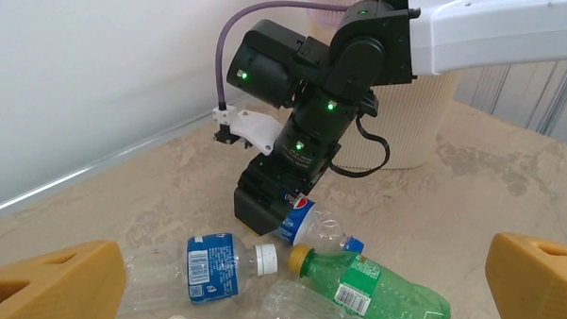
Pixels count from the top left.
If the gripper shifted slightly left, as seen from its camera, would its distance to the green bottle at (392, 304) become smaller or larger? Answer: larger
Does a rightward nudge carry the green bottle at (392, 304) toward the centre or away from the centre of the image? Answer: away from the centre
